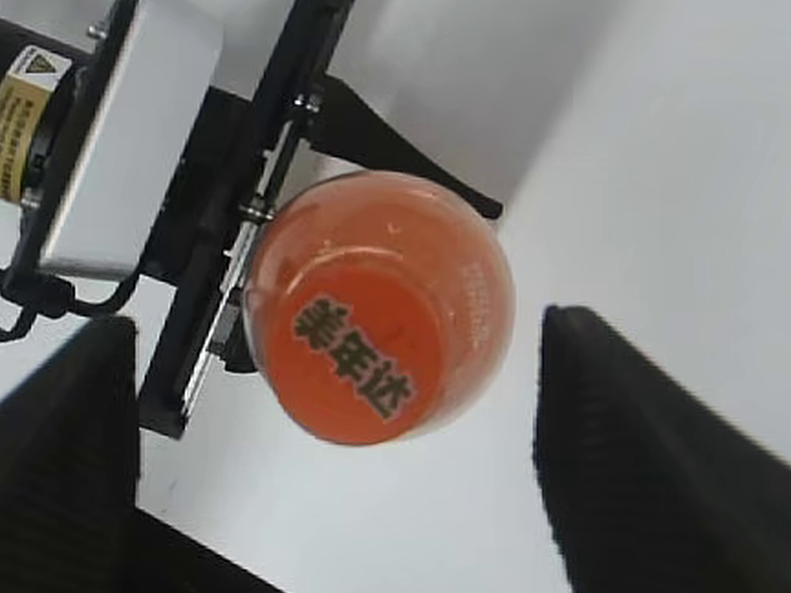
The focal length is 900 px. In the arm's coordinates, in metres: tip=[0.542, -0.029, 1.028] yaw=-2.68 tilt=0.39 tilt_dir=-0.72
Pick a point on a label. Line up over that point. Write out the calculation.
Label: pixel (37, 70)
Going straight down, the gripper lands at: (358, 342)
Error right in the image ≈ -0.114 m
Error up in the image ≈ 0.052 m
Image right, in the arm's axes = (cos(yaw), sin(yaw)) = (cos(-2.68), sin(-2.68)) = (-0.895, -0.445)
Image up, in the arm's axes = (-sin(yaw), cos(yaw)) = (0.445, -0.895)
Move = error right × image right + error up × image up = -0.114 × (-0.895, -0.445) + 0.052 × (0.445, -0.895) = (0.125, 0.004) m
Goal = tip + move = (0.542, -0.029) + (0.125, 0.004) = (0.667, -0.025) m
Length of the move = √(0.125² + 0.004²) = 0.125 m
Lined up already (within 0.02 m)? 0.125 ≥ 0.02, so no
